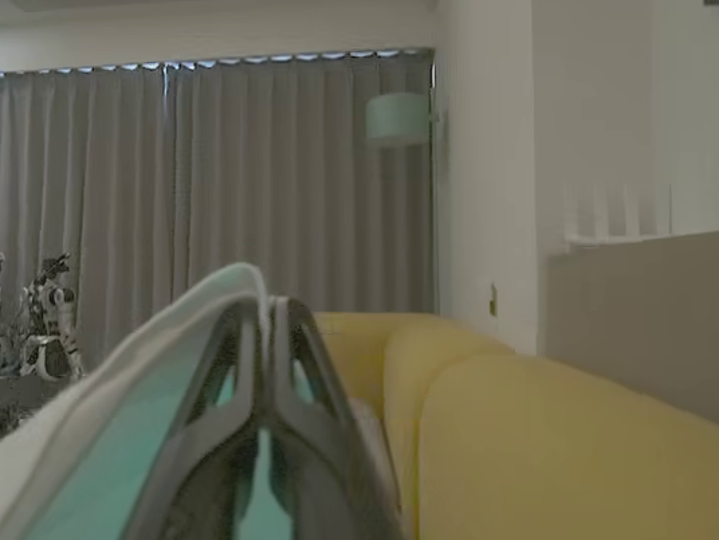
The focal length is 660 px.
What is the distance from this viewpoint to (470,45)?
8.671 feet

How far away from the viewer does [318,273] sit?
3.688m

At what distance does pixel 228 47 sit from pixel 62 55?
98.9 centimetres

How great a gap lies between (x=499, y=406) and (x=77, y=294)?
126.84 inches

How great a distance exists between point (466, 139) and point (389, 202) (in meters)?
1.041

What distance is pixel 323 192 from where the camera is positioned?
3705 millimetres

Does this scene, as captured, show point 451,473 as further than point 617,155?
No

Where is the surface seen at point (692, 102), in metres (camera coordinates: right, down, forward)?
(0.707, -0.359, 1.531)

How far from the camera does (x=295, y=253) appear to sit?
12.101 ft

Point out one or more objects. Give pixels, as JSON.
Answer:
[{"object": "garment", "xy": [28, 537]}]

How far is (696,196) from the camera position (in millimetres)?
1521

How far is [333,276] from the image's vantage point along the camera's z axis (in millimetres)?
3687

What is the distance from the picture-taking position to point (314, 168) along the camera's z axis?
371.0 centimetres

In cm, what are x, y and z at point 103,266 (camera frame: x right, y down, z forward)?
(-147.4, -1.8, 365.7)

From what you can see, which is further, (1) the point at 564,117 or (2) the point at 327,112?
(2) the point at 327,112

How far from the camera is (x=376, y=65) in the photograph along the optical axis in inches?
147.94

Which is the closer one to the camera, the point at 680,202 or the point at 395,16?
the point at 680,202

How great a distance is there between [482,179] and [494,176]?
0.594 ft
